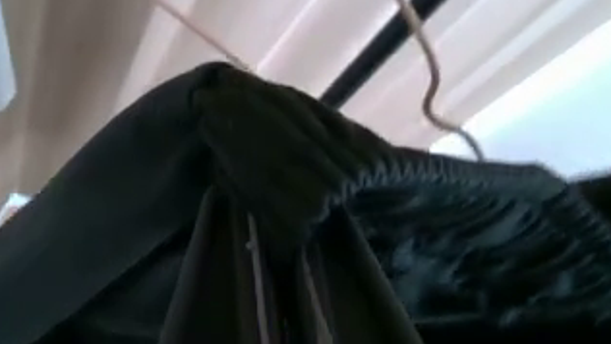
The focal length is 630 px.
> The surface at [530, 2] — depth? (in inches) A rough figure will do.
46 inches
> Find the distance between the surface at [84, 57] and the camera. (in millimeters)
859 millimeters
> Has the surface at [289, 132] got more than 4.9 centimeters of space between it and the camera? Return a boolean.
True
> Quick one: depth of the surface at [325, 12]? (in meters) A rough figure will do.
0.95 meters
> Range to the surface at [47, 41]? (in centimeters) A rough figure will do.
81 centimeters
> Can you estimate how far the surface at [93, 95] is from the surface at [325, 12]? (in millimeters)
370 millimeters
